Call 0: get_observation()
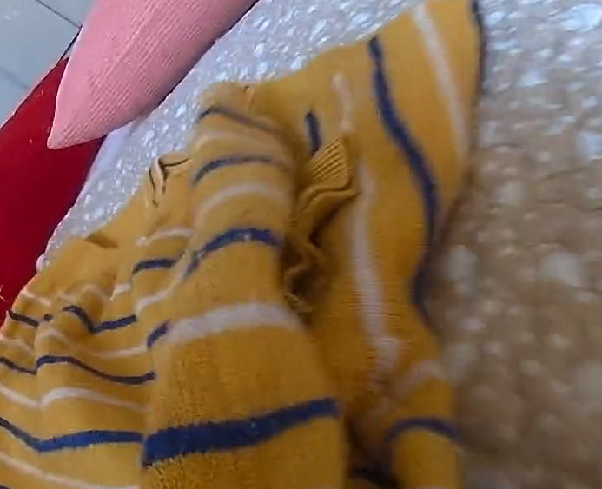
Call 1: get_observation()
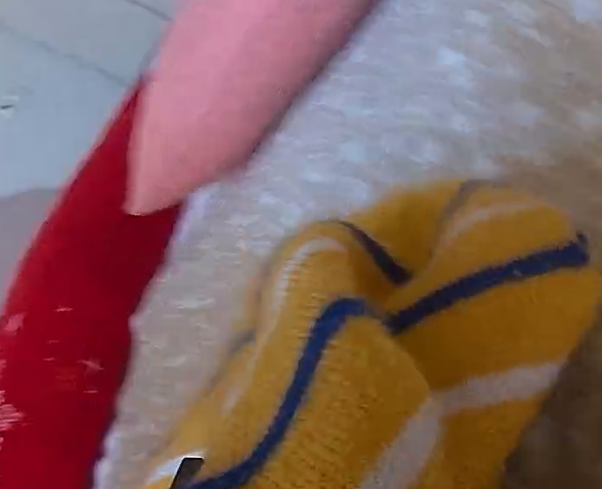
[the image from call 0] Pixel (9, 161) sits 766 mm from the camera.
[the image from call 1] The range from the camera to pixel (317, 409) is 82 mm.
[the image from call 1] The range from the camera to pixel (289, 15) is 434 mm.
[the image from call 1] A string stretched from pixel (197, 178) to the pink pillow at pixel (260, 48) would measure 177 mm.
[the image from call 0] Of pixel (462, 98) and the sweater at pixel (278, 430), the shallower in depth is the sweater at pixel (278, 430).
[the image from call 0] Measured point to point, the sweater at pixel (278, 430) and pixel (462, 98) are 133 mm apart.
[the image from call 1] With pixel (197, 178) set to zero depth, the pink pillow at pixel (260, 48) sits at -119 mm.
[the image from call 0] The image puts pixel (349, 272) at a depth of 141 mm.
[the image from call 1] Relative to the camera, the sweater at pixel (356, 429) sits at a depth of 80 mm.
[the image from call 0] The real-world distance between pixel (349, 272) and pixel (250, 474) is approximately 69 mm.
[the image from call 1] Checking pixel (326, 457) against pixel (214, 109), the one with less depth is pixel (326, 457).
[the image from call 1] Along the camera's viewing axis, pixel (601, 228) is 152 mm out.
